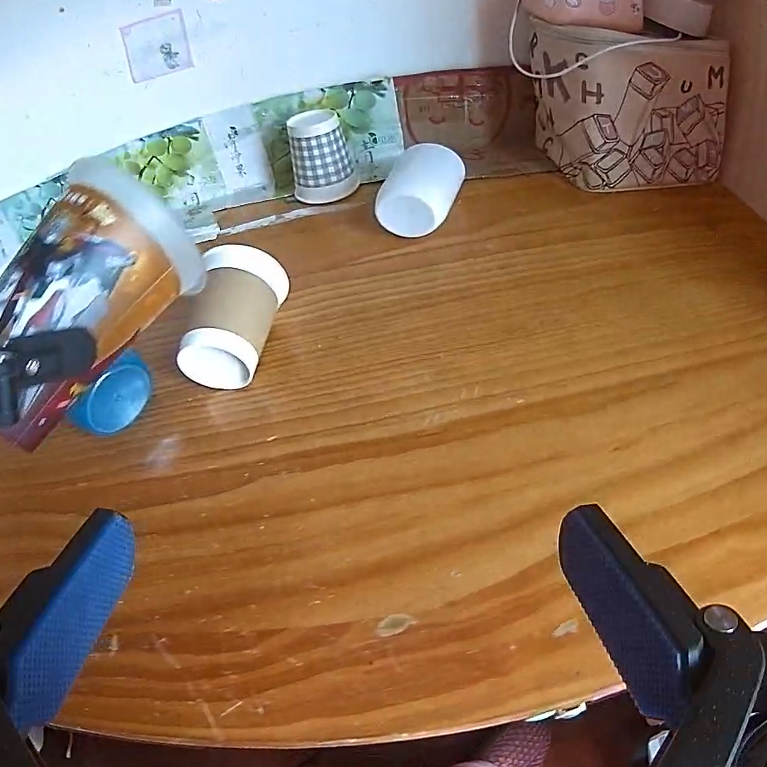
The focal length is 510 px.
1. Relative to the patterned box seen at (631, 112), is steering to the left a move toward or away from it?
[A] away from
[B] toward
[A]
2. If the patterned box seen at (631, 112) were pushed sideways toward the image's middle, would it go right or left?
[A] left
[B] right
[A]
